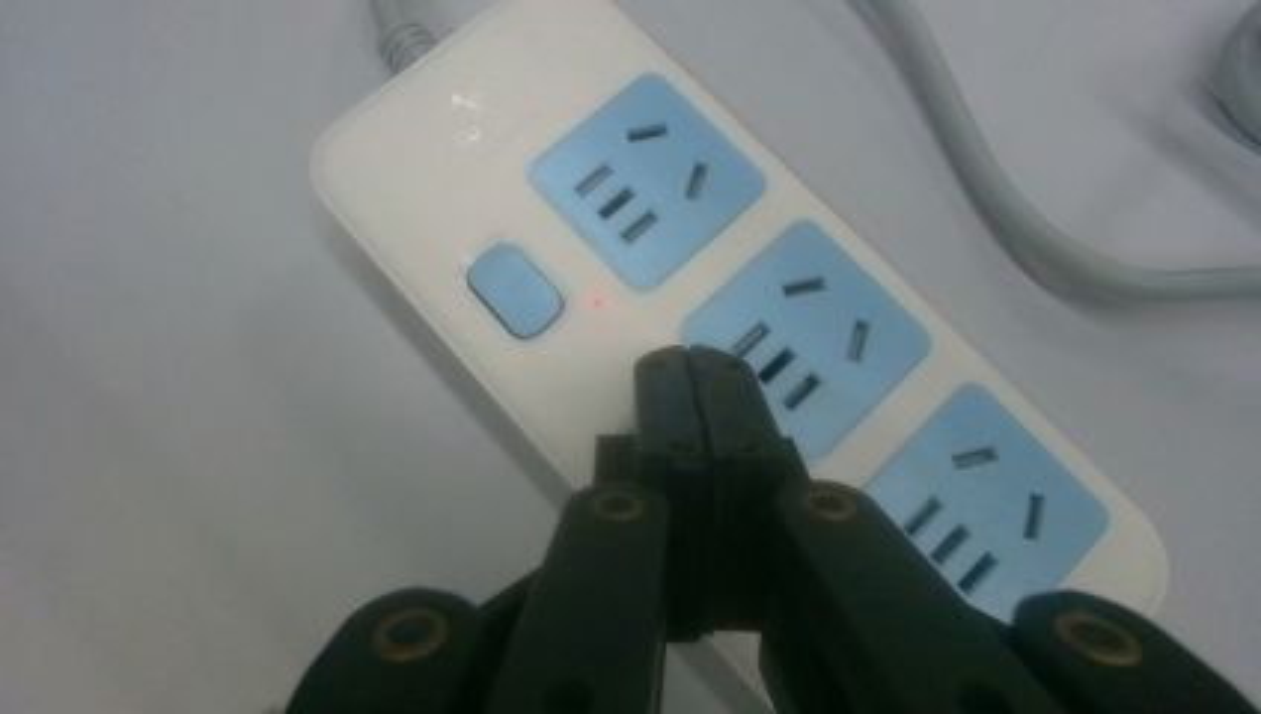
spatial distance the power strip located at (715, 325) to the blue switch located at (513, 293): 37 mm
width across the blue switch located at (513, 293): 11 mm
the blue switch located at (513, 293) z-depth: 117 mm
the blue switch located at (513, 293) tip-to-tip length: 18 mm
